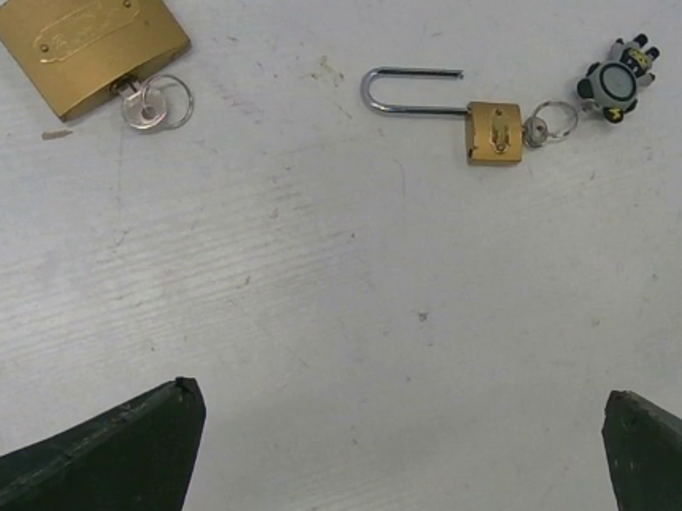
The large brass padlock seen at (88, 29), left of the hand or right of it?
left
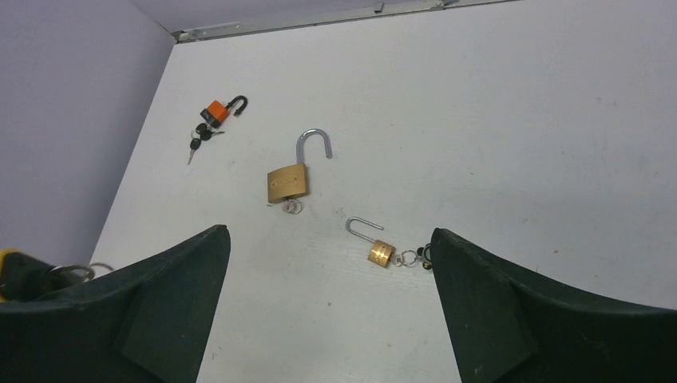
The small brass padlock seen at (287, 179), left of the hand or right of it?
left
